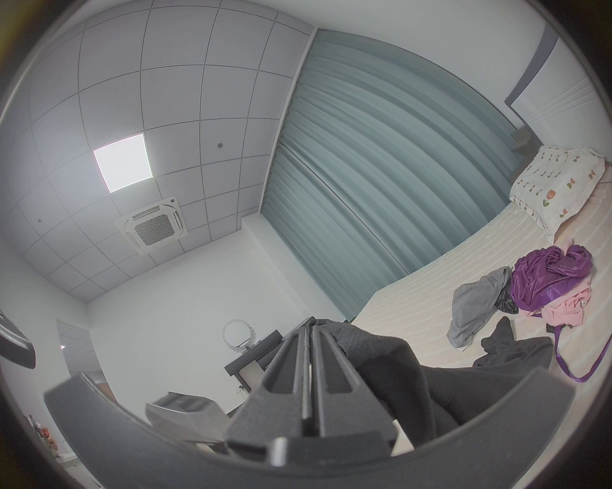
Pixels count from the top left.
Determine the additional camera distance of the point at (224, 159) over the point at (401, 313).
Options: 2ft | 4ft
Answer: 4ft
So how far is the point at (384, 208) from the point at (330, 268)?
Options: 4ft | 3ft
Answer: 4ft
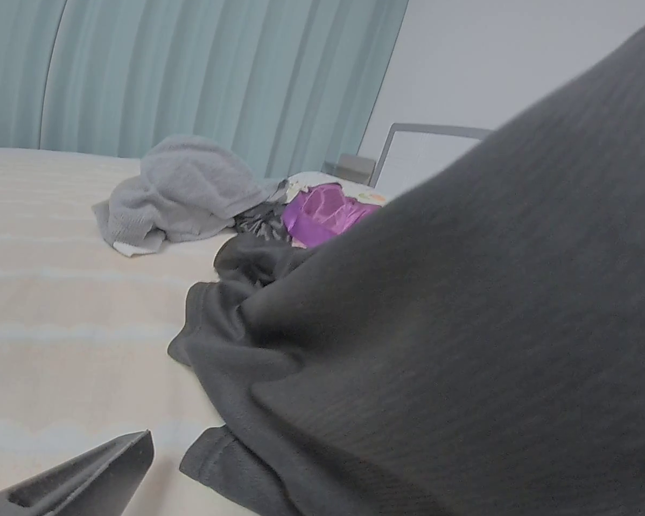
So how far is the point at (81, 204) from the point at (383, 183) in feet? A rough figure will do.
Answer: 4ft
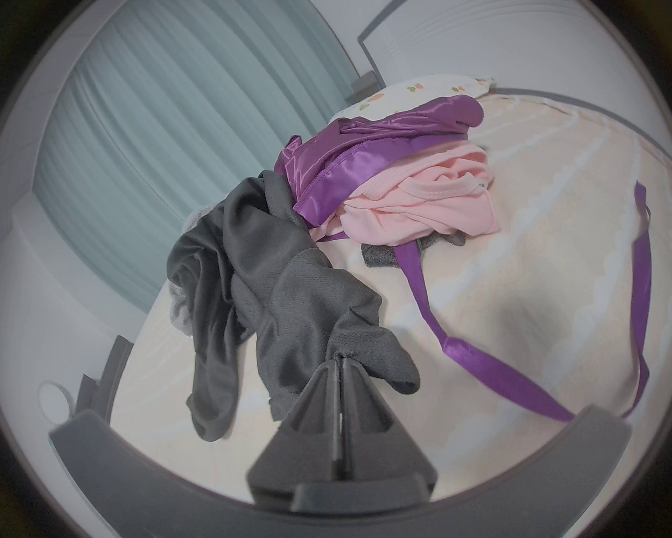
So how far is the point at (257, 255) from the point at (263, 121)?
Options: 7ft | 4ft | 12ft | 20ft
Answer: 4ft
